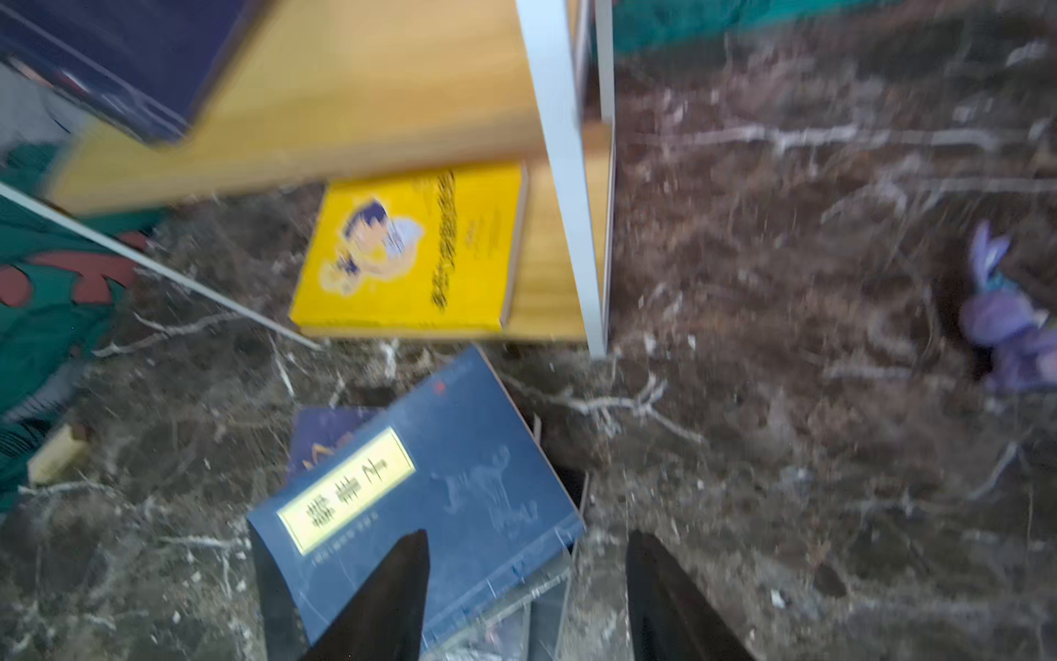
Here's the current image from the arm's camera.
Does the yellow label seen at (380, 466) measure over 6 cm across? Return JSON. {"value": false}
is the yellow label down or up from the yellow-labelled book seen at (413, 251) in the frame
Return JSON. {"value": "down"}
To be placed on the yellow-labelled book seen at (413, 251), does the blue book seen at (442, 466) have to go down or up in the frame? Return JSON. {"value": "up"}
